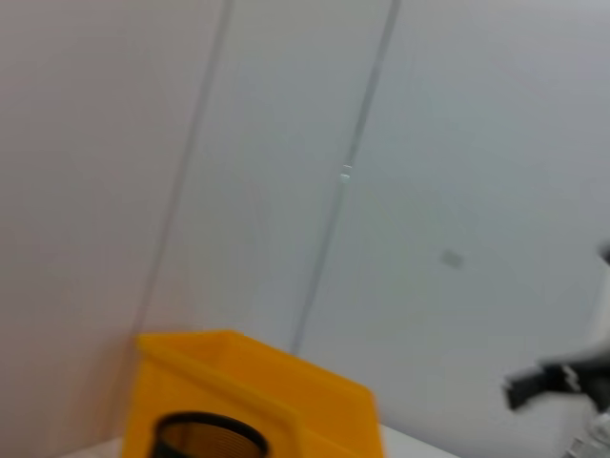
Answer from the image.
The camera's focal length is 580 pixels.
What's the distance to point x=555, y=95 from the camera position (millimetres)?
about 819 millimetres
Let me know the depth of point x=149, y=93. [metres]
about 0.483 metres
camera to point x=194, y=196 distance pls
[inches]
about 22.6 inches
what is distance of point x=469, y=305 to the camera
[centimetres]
about 84.1 centimetres
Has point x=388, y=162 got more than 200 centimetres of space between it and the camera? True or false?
false
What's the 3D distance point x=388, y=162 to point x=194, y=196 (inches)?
about 16.2 inches
